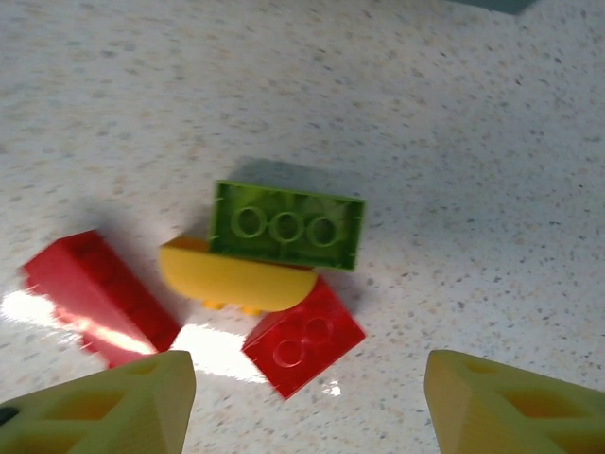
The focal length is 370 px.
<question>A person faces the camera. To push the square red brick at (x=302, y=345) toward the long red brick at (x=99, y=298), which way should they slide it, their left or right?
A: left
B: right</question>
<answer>B</answer>
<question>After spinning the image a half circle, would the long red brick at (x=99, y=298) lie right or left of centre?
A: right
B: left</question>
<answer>A</answer>
